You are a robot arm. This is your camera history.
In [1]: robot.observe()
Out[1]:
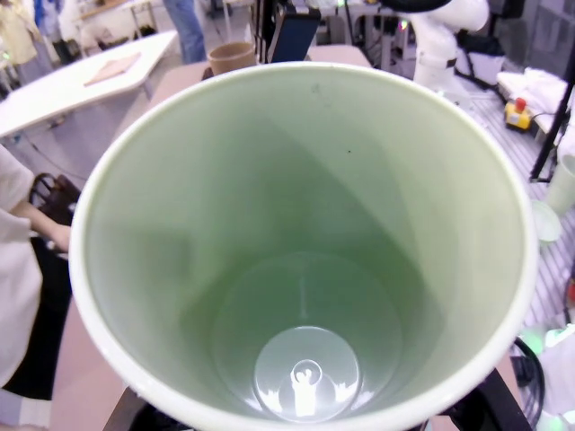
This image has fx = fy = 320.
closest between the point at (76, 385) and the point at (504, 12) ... point at (76, 385)
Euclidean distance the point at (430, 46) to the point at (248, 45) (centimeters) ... 51.3
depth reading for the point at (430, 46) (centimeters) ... 71.0
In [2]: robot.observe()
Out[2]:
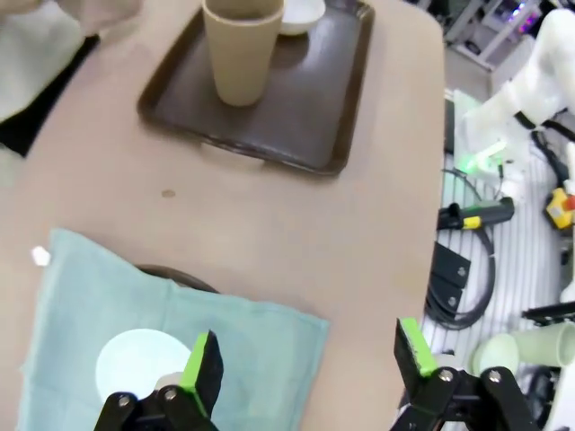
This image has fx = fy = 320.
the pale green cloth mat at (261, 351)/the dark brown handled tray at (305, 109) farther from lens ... dark brown handled tray
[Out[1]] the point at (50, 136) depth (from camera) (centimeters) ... 254.4
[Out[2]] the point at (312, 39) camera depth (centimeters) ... 48.5
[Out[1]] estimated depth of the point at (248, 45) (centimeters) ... 51.3
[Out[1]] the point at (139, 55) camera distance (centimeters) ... 110.6
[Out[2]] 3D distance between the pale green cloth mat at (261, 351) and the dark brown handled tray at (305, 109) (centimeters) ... 33.3
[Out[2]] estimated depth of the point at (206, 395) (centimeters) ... 10.6
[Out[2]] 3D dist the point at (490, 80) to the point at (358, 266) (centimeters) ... 203.7
